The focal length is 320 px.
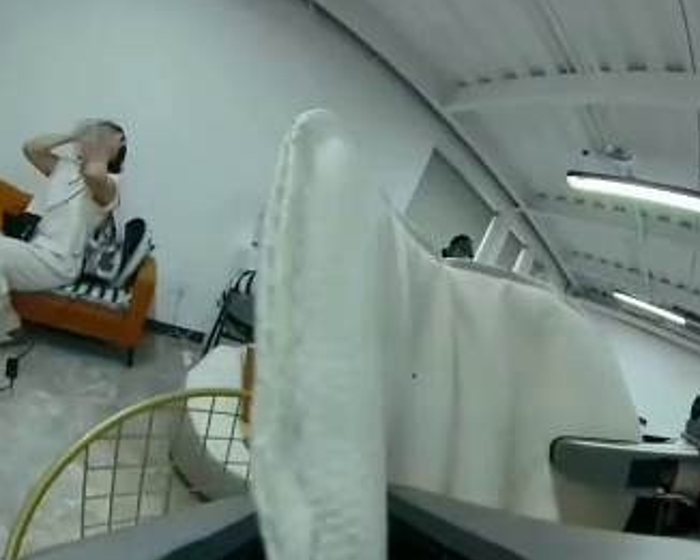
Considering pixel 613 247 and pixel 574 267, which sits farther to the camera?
pixel 574 267

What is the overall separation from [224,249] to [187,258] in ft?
0.880

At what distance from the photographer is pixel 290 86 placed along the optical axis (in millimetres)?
2234

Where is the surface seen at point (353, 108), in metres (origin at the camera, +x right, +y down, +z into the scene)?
(0.035, -1.396, 2.536)

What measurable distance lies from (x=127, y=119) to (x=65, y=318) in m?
1.289

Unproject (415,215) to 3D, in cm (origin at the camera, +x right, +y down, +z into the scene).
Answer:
(63.9, -63.7, 317.7)

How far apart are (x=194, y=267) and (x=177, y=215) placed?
38.0 centimetres

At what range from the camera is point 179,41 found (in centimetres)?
175.8

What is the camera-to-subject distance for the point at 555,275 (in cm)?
508.8

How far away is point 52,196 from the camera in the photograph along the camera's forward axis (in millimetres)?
1193

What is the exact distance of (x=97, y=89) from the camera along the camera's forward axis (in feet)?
5.145

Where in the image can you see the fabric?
[323, 410]

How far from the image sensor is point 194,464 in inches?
38.41

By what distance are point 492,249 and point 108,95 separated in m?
4.091

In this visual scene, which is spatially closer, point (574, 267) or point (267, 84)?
point (267, 84)

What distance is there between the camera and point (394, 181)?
2924 mm

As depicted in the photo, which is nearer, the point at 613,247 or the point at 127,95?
the point at 127,95

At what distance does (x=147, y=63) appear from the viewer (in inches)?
66.55
